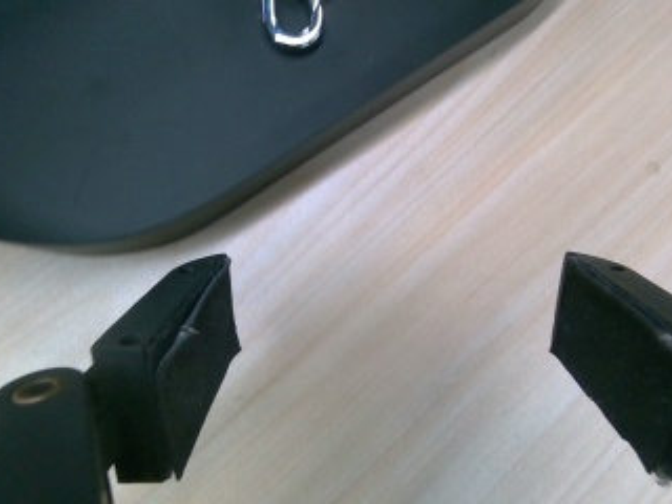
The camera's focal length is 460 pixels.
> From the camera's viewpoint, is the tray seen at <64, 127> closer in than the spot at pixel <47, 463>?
No
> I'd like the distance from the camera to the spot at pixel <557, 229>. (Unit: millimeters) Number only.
180
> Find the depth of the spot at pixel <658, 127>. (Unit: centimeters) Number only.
19.1
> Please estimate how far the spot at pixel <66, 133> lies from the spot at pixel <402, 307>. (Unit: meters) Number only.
0.137
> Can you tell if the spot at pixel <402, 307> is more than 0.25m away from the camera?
No
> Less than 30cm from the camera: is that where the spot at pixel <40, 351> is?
Yes
